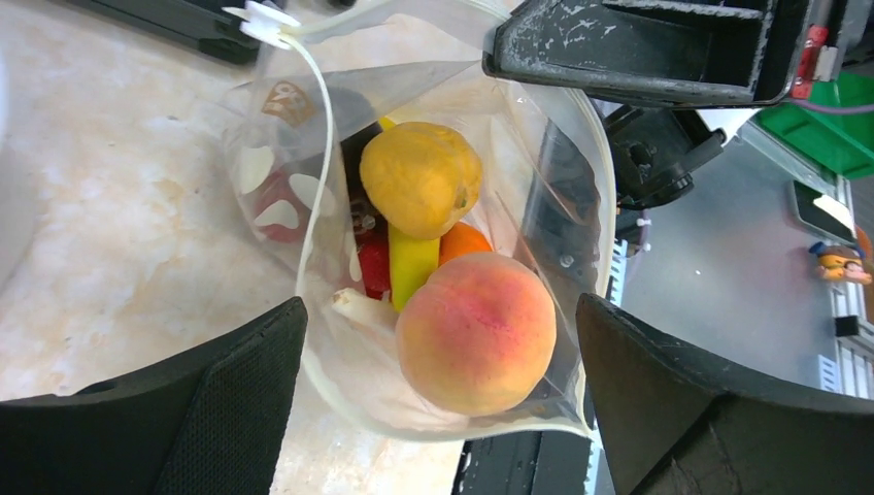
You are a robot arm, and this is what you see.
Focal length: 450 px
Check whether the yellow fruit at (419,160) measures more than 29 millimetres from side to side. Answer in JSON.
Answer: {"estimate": true}
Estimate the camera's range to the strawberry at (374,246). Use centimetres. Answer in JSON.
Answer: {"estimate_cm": 27.4}
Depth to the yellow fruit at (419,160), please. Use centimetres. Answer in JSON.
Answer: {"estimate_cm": 22.0}
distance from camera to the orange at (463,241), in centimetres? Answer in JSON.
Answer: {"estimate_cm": 27.0}
